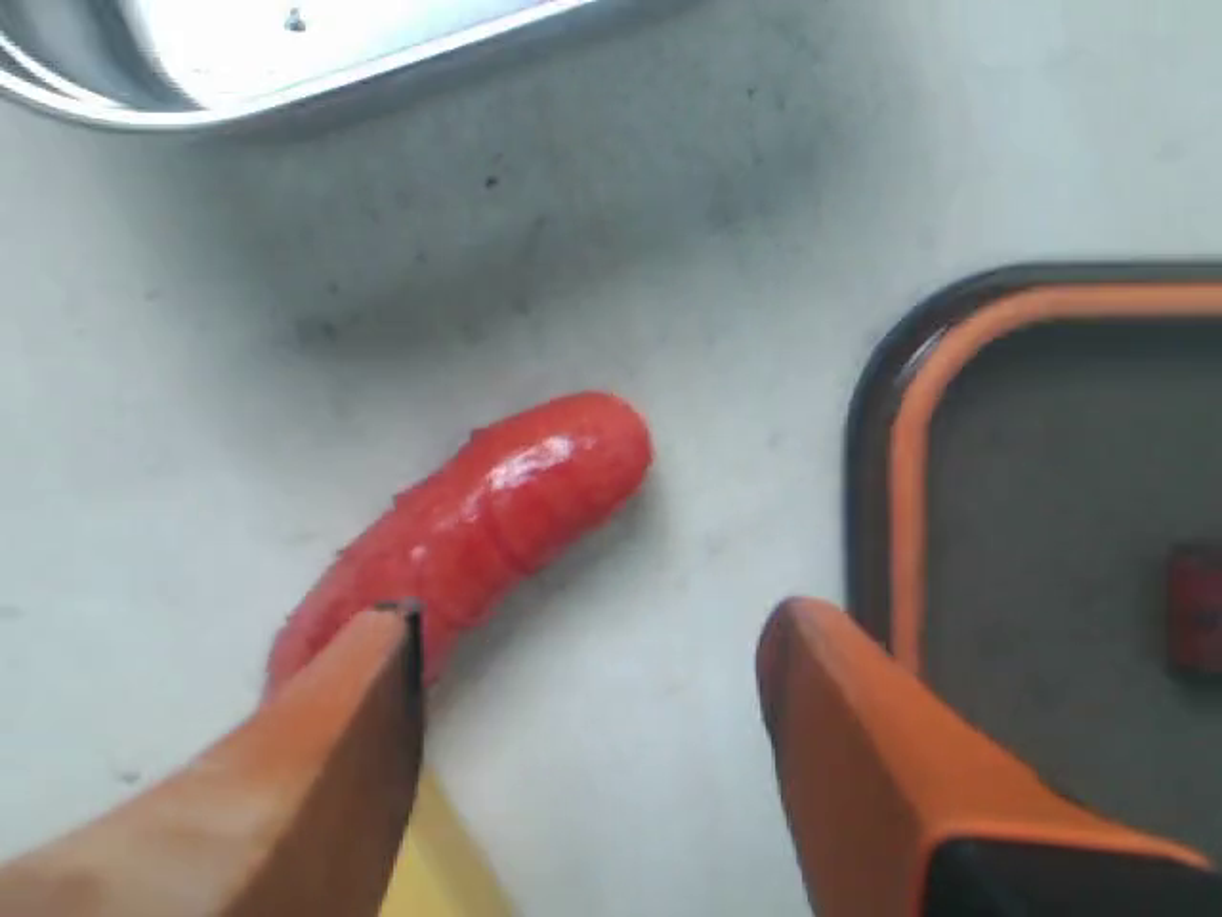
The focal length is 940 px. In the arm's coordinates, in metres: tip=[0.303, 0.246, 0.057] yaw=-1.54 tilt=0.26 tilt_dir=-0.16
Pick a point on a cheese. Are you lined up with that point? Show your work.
Cheese: pixel (449, 866)
Where the gripper would land: (582, 541)
Gap right in the image ≈ -0.025 m
Gap up in the image ≈ -0.055 m
Image right, in the arm's axes = (cos(yaw), sin(yaw)) = (cos(-1.54), sin(-1.54)) = (0.031, -1.000)
Image up, in the arm's axes = (-sin(yaw), cos(yaw)) = (1.000, 0.031)
Move = gap right × image right + gap up × image up = -0.025 × (0.031, -1.000) + (-0.055) × (1.000, 0.031) = (-0.056, 0.023) m
New position = tip + move = (0.303, 0.246) + (-0.056, 0.023) = (0.247, 0.269) m
Distance to move = √((-0.056)² + 0.023²) = 0.061 m
Lined up (within 0.02 m)? 0.061 ≥ 0.02, so no
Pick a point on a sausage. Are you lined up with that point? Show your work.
Sausage: pixel (482, 522)
Where the gripper would land: (582, 541)
Gap right in the image ≈ -0.019 m
Gap up in the image ≈ 0.010 m
Image right, in the arm's axes = (cos(yaw), sin(yaw)) = (cos(-1.54), sin(-1.54)) = (0.031, -1.000)
Image up, in the arm's axes = (-sin(yaw), cos(yaw)) = (1.000, 0.031)
Move = gap right × image right + gap up × image up = -0.019 × (0.031, -1.000) + 0.010 × (1.000, 0.031) = (0.009, 0.019) m
New position = tip + move = (0.303, 0.246) + (0.009, 0.019) = (0.312, 0.265) m
Distance to move = √(0.009² + 0.019²) = 0.021 m
Lined up (within 0.02 m)? 0.021 ≥ 0.02, so no
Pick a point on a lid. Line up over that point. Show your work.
Lid: pixel (1070, 518)
Where the gripper would land: (582, 541)
Gap right in the image ≈ 0.105 m
Gap up in the image ≈ 0.005 m
Image right, in the arm's axes = (cos(yaw), sin(yaw)) = (cos(-1.54), sin(-1.54)) = (0.031, -1.000)
Image up, in the arm's axes = (-sin(yaw), cos(yaw)) = (1.000, 0.031)
Move = gap right × image right + gap up × image up = 0.105 × (0.031, -1.000) + 0.005 × (1.000, 0.031) = (0.008, -0.105) m
New position = tip + move = (0.303, 0.246) + (0.008, -0.105) = (0.311, 0.141) m
Distance to move = √(0.008² + (-0.105)²) = 0.105 m
Lined up before moving (within 0.02 m)? 0.105 ≥ 0.02, so no
